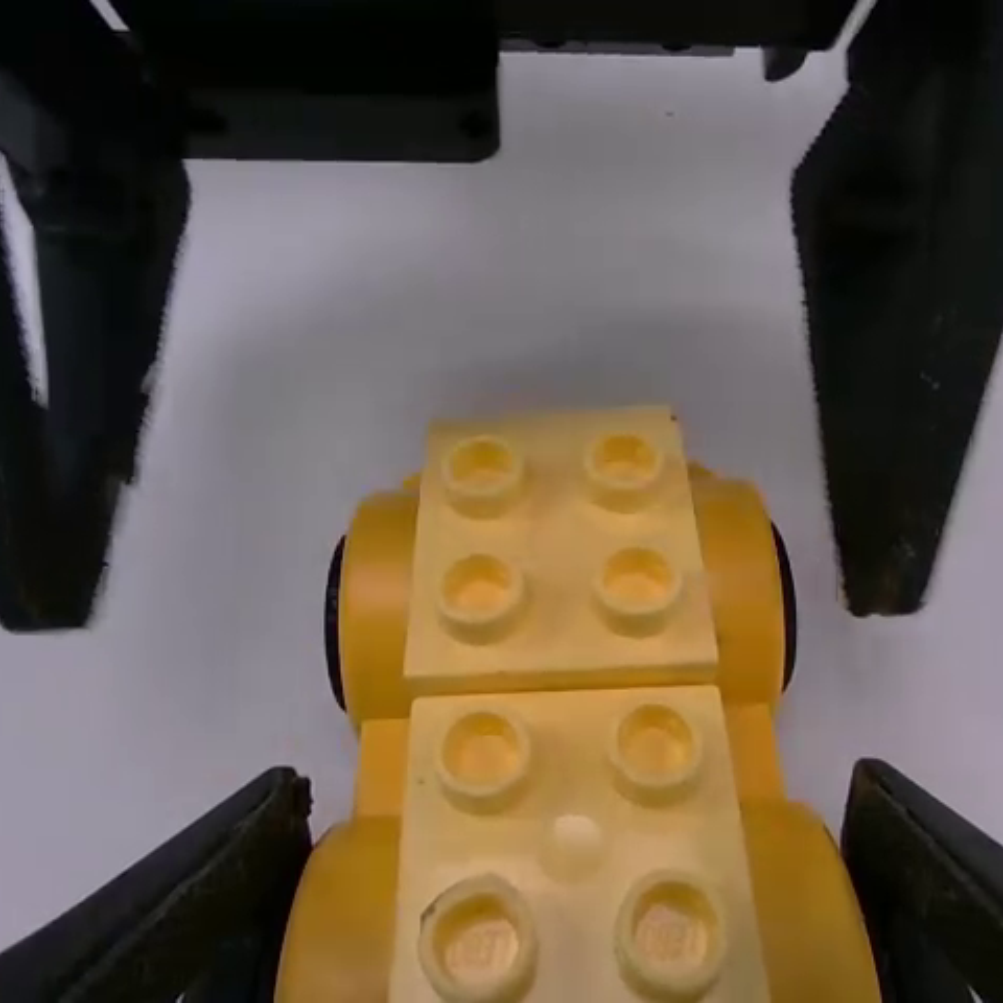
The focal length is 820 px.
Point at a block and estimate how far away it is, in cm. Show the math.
Pixel: (573, 851)
Edges: (402, 844), (744, 844)
Span in pixels = 744 − 402 = 342 px
True span ≈ 3.0 cm
Distance = focal length × true span / span in pixels = 820 × 3.0 / 342 = 7.2 cm
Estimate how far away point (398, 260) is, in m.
0.199
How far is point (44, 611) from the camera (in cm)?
9.1
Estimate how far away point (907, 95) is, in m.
0.087
